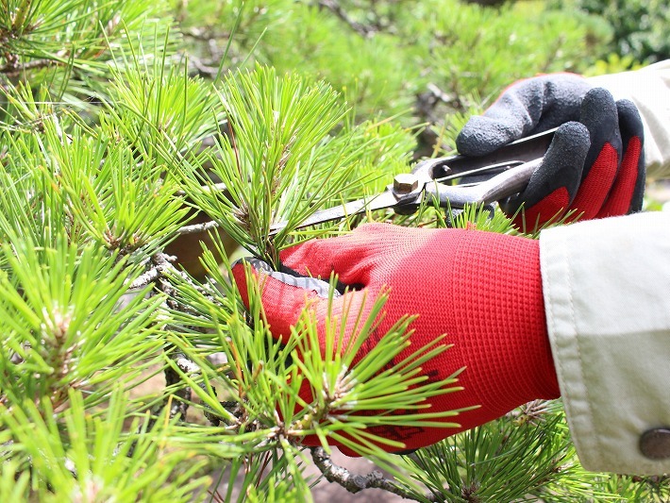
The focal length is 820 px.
Query: the gardening glove @ (442, 303), width
(Unit: cm) A rough figure will do.
Result: 11 cm
Query: Need to know how long the metal blade @ (343, 210) is before moving on. (Unit: cm) A rough figure will do.
Result: 7 cm
Query: Does the black and grey glove @ (573, 153) measure wider than 14 cm across?
Result: no
Query: Give me the width of the twig @ (356, 478), please. (Unit: cm) A rough figure will do.
Result: 1 cm
Query: Which object has the greater depth, the pruning shears or the twig @ (356, 478)?
Result: the pruning shears
